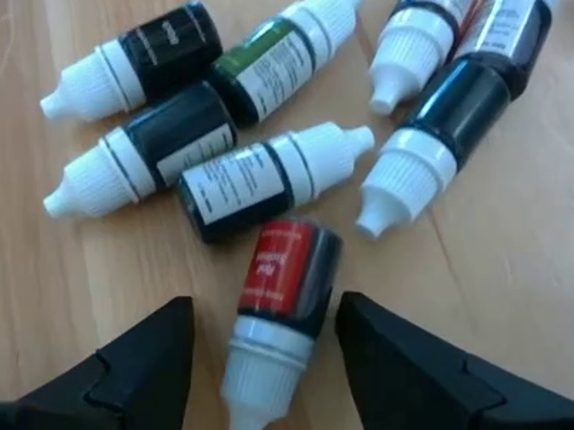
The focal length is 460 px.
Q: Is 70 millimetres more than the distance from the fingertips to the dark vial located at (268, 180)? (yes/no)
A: yes
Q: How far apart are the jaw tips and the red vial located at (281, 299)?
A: 27 millimetres
